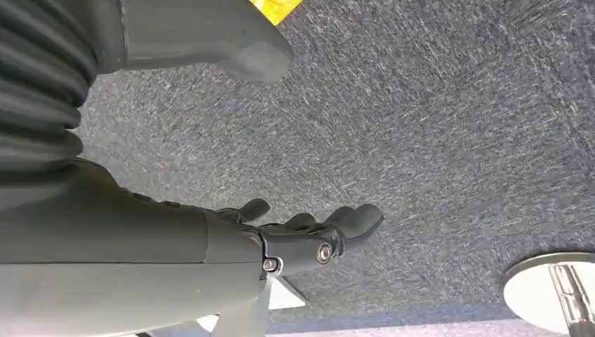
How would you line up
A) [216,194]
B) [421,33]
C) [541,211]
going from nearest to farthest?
1. [421,33]
2. [541,211]
3. [216,194]

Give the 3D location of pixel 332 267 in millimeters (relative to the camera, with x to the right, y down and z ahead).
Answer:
(127, 351, 1103)

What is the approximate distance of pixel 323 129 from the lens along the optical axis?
76.4cm

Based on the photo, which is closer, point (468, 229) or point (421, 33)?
point (421, 33)

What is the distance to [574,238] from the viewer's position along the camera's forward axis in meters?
0.760

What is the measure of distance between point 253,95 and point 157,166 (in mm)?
484

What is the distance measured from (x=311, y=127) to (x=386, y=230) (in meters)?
0.400

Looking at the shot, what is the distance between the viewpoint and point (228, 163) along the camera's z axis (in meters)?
0.926

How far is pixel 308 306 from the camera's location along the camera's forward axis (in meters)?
1.323

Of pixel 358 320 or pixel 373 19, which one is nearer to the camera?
pixel 373 19

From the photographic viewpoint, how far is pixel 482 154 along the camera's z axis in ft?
2.270

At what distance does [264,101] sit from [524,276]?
86.7cm

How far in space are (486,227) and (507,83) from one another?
0.403 metres

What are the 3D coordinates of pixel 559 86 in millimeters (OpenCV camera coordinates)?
(496, -161, 570)

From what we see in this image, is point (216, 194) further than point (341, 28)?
Yes

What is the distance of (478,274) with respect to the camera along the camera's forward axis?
3.046 feet

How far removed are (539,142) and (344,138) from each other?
0.417m

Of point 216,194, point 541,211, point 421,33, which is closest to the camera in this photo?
point 421,33

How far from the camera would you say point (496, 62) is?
57.3 cm

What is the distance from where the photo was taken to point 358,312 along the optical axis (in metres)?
1.245

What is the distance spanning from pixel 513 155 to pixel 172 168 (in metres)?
0.960

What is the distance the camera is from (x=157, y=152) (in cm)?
98.3

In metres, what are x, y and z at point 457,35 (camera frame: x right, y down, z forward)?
(0.299, -0.253, 0.563)
